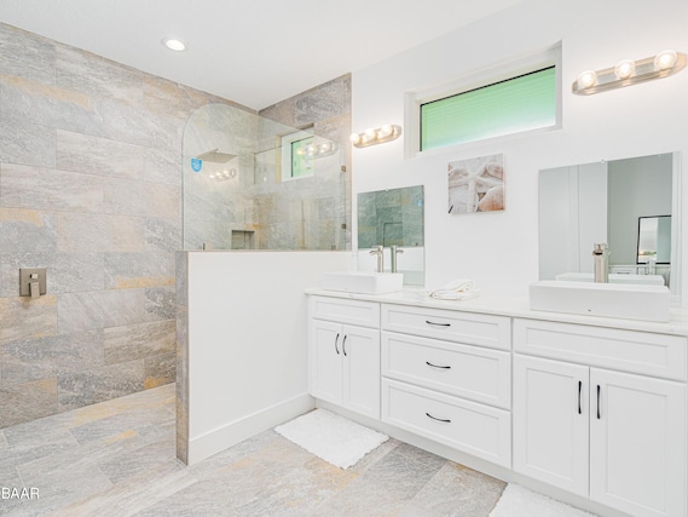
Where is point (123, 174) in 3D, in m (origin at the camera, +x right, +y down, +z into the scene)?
(-1.68, -0.64, 2.95)

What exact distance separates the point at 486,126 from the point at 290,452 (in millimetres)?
2373

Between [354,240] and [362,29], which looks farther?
[354,240]

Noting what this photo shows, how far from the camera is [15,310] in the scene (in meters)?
2.44

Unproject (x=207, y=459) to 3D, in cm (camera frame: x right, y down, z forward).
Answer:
(-75, 110, 214)

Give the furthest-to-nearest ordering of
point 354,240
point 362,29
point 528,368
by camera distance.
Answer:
point 354,240 → point 362,29 → point 528,368

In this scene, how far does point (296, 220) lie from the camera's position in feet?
9.54

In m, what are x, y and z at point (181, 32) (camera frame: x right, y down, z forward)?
(-1.08, -1.50, 2.58)

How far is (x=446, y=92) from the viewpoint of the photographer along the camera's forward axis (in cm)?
282

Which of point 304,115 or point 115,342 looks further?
point 304,115

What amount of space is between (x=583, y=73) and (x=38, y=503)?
11.5 feet

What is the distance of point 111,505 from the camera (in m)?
1.77

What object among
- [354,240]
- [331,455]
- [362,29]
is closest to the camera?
[331,455]

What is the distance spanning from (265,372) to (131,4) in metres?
2.37

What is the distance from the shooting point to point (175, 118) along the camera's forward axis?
10.8 feet

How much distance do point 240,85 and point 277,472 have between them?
9.89 ft

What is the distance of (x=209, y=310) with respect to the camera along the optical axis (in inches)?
87.2

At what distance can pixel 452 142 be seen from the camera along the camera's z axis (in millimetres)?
2805

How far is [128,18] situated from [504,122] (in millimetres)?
2474

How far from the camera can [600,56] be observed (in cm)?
218

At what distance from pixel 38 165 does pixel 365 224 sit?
7.58 feet

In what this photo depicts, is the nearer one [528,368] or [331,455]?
[528,368]

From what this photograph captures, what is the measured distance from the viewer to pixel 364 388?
2.42 meters
